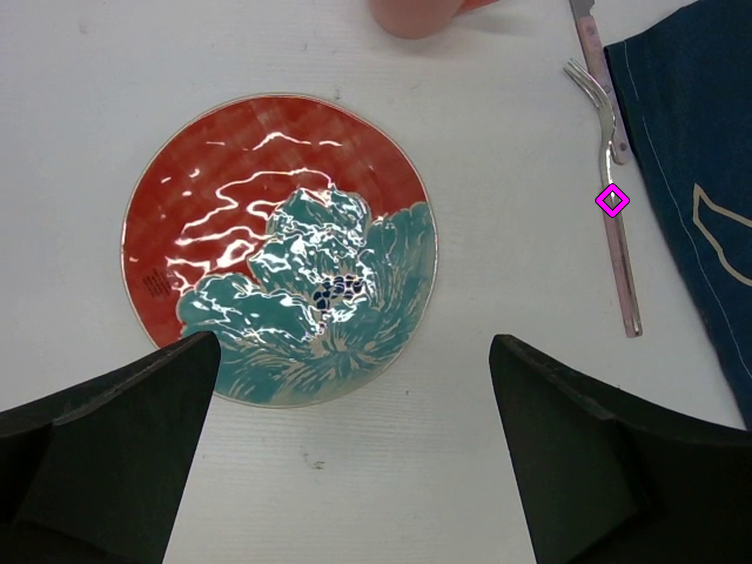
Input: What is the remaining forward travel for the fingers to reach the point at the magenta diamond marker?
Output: 195 millimeters
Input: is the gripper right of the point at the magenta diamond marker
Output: No
